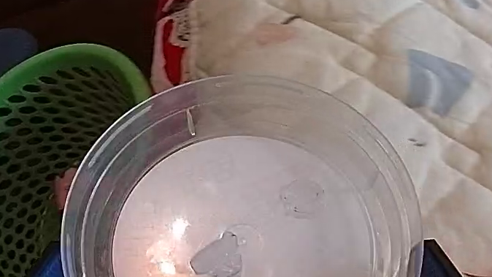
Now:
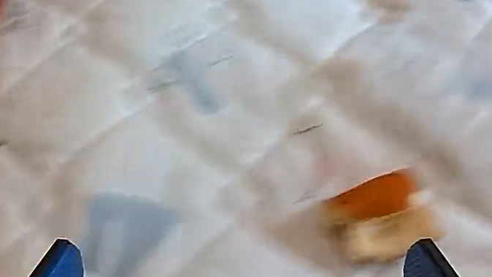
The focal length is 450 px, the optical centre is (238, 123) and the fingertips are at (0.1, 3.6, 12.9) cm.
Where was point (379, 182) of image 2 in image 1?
out of view
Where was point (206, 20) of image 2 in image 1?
out of view
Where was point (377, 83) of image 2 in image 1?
out of view
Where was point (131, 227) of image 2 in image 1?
[443, 78]
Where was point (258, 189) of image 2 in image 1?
out of view
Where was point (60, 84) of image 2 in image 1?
out of view
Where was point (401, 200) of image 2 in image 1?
out of view
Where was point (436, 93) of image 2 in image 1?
out of view
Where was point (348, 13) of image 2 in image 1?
out of view
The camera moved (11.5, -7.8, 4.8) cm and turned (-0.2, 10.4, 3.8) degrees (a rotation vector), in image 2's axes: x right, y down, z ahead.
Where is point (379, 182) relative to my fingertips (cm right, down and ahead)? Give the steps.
In image 1: out of view, so can't triangulate
Estimated depth: about 19.6 cm
Right of the camera: about 6.4 cm
Down from the camera: about 2.7 cm
From the fingertips = (right, down, depth) - fingertips = (6.4, 2.7, 19.6) - (0.1, 3.6, 12.9) = (6.3, -0.9, 6.7) cm
Between the fingers? no
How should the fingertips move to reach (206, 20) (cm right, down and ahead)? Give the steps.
In image 1: out of view, so can't triangulate
Estimated depth: about 27.2 cm
Right of the camera: about -2.0 cm
Down from the camera: about -6.4 cm
From the fingertips = (right, down, depth) - fingertips = (-2.0, -6.4, 27.2) - (0.1, 3.6, 12.9) = (-2.1, -10.0, 14.3) cm
Between the fingers? no
